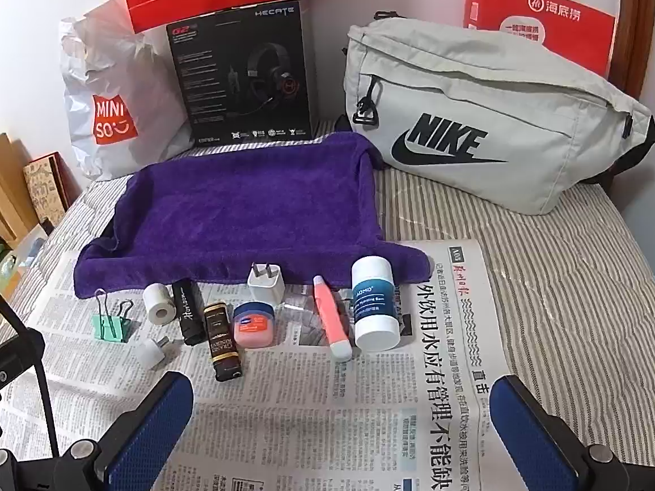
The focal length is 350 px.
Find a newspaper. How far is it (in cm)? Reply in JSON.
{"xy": [317, 490], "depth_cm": 20.8}
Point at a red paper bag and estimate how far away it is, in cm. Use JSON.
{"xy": [573, 29], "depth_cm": 33.0}
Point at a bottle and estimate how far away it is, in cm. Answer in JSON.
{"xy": [377, 331], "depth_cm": 26.1}
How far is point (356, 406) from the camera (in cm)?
24.8
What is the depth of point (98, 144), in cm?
44.5
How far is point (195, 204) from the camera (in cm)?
42.9
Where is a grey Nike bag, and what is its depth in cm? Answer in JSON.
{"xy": [487, 113], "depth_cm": 34.1}
